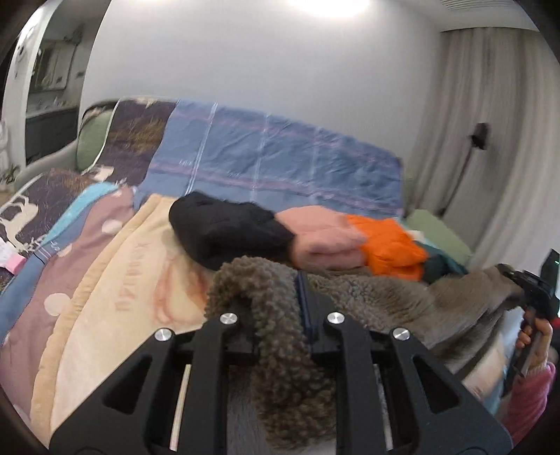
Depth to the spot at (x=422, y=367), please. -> 48mm
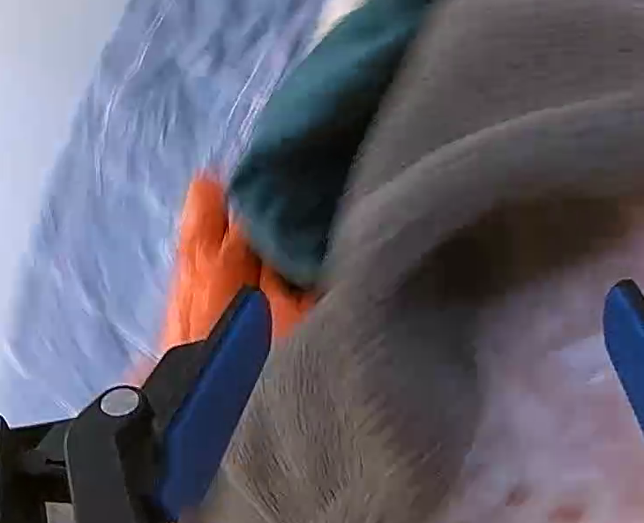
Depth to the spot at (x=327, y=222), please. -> 406mm
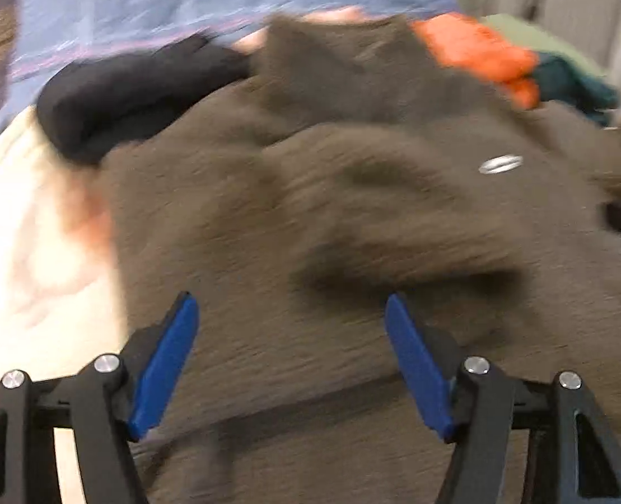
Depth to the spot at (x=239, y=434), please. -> 146mm
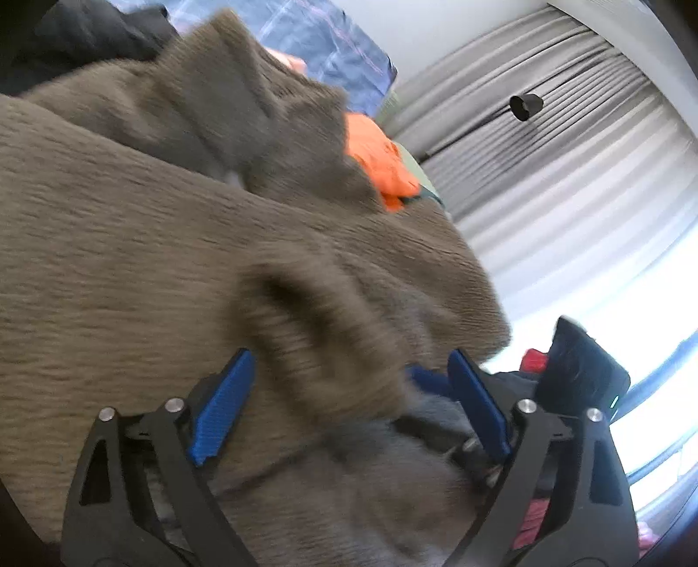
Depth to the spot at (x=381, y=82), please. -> 1000mm
